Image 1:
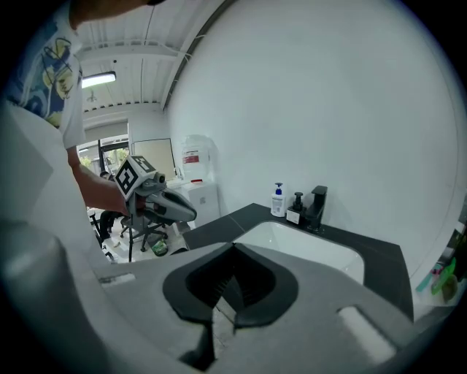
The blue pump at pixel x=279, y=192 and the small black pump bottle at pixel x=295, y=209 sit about 0.112 m from each other.
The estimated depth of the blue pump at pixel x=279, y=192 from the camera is 0.501 m.
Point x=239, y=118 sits 0.646 m from the camera.
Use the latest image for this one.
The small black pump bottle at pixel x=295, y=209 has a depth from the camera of 0.438 m.
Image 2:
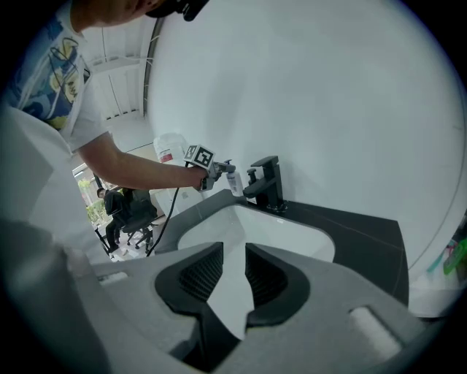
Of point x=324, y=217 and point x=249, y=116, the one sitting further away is point x=249, y=116.
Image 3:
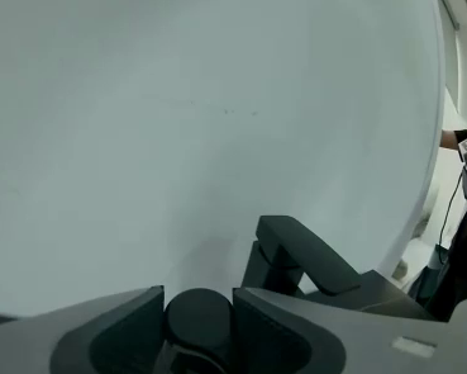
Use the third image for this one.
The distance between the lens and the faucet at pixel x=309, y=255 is 0.135 m.
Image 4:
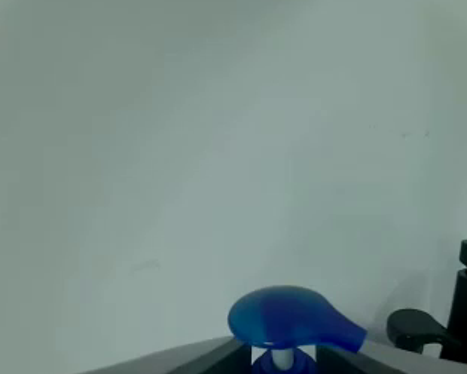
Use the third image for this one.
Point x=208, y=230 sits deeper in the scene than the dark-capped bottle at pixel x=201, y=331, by 0.135 m.
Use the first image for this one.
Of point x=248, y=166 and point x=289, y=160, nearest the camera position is point x=289, y=160.
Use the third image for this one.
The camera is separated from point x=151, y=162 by 0.163 m.
